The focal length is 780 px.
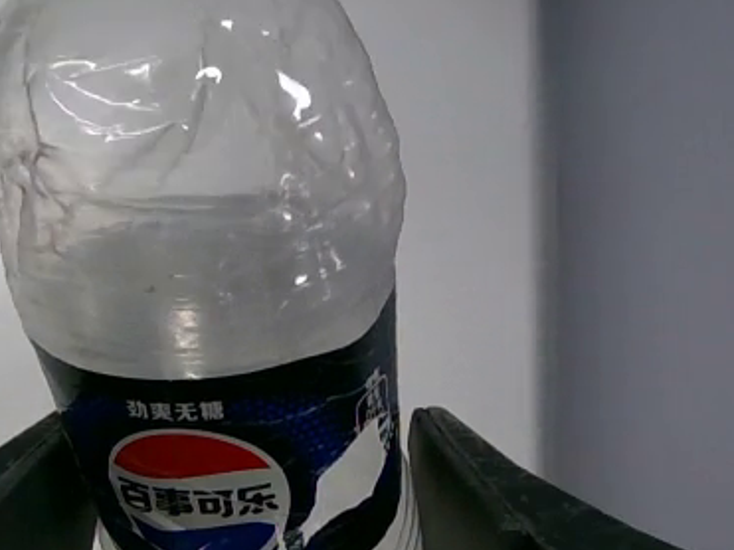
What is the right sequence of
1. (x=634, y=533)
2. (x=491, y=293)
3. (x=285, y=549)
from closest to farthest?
(x=634, y=533) → (x=285, y=549) → (x=491, y=293)

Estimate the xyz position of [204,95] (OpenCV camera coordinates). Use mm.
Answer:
(-20, -22, 96)

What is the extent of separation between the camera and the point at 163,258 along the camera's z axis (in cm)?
9.4

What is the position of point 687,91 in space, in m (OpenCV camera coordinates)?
(0.241, -0.137, 0.622)

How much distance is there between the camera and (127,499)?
10.6 centimetres

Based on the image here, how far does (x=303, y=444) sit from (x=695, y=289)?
0.589 m

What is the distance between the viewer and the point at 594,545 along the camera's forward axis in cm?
8.0

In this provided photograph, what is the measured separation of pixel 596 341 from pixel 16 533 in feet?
2.071

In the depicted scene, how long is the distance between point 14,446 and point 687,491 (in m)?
0.623

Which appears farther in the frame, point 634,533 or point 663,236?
point 663,236

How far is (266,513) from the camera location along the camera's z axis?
105 millimetres

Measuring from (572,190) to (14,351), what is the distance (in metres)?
0.482

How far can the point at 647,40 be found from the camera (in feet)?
2.097

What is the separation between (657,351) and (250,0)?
0.609 m

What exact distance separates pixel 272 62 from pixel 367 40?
0.438m

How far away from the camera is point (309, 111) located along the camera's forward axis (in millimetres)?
101

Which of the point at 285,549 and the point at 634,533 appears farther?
the point at 285,549

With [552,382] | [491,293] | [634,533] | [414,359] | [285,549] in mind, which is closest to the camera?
[634,533]

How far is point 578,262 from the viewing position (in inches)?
26.94

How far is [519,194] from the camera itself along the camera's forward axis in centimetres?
62.7

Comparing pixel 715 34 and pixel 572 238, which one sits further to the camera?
pixel 572 238

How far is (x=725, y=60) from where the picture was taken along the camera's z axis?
0.601m

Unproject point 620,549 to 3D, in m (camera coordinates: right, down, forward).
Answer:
(0.026, 0.028, 0.079)
